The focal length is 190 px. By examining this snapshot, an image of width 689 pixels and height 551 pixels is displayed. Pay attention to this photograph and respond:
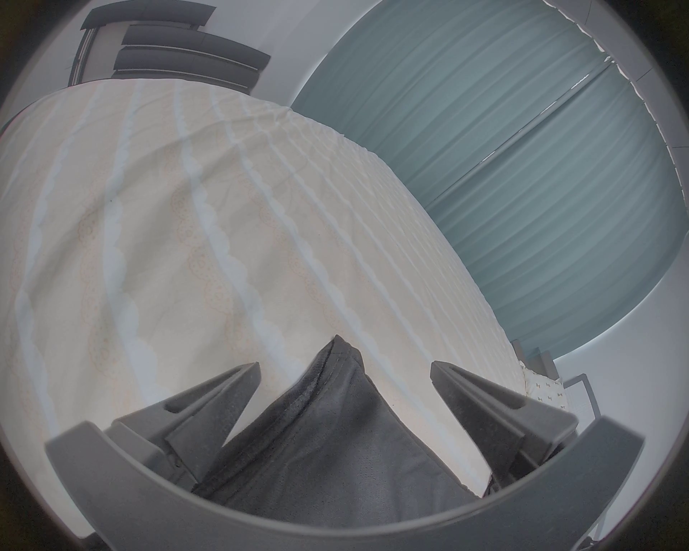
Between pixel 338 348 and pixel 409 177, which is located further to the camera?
pixel 409 177

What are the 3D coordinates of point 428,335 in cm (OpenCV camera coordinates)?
(12.5, 8.9, 25.4)

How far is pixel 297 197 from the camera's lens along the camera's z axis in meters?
0.223

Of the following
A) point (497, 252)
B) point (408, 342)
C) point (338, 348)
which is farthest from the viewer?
point (497, 252)

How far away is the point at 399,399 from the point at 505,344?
3.357ft

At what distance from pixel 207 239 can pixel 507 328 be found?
1790mm

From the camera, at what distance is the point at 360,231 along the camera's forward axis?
283 mm

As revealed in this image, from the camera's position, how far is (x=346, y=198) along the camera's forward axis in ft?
1.050

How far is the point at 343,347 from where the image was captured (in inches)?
5.85

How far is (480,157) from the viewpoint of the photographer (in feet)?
2.980

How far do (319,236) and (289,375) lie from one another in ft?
0.485

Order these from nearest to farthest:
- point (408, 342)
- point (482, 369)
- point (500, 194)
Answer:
1. point (408, 342)
2. point (482, 369)
3. point (500, 194)

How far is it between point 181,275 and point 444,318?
0.384 metres

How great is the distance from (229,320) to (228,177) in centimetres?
15.3

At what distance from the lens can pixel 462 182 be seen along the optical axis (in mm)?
1018

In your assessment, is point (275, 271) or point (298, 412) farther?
point (275, 271)

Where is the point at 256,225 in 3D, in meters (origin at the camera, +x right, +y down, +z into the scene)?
(-0.080, -0.045, 0.158)

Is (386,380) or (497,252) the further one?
(497,252)

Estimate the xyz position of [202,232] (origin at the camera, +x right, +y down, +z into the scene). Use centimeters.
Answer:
(-10.8, -3.3, 11.9)

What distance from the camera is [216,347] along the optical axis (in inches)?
3.62

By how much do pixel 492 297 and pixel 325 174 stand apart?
4.756ft

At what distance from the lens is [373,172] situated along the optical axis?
0.617 metres

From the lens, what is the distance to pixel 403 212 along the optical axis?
0.557m
